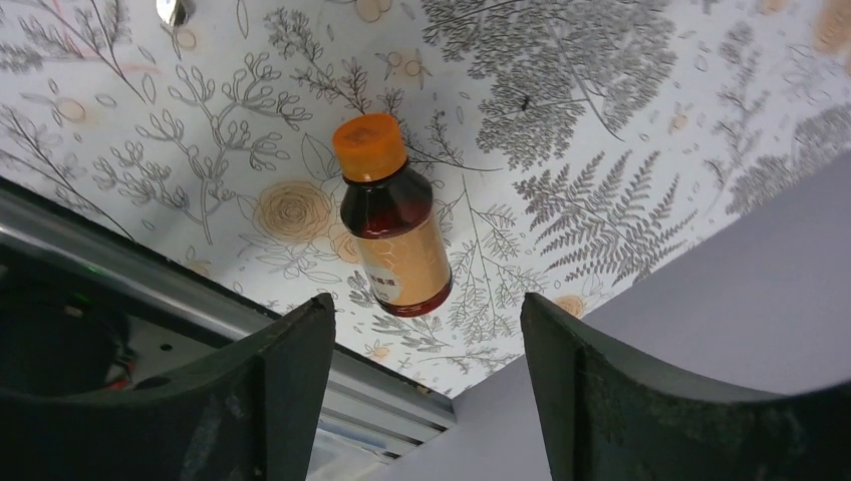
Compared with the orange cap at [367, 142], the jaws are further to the right in the image.
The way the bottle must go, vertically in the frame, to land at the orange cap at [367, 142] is up.
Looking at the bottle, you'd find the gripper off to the right in this shot.
